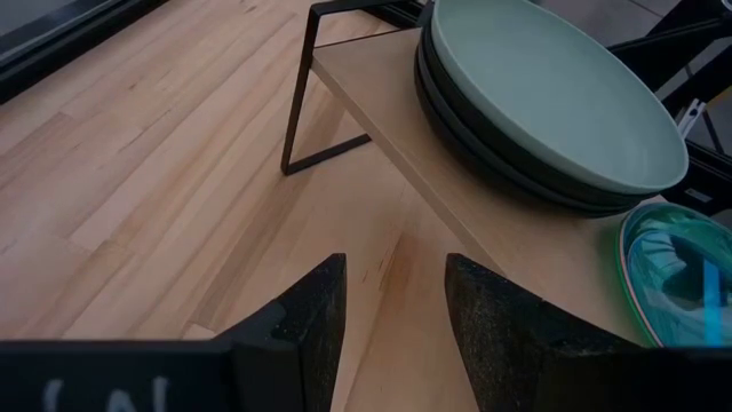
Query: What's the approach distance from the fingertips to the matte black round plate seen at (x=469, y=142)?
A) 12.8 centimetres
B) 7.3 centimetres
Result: A) 12.8 centimetres
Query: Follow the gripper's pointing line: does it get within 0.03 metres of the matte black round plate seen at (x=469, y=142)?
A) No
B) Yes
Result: A) No
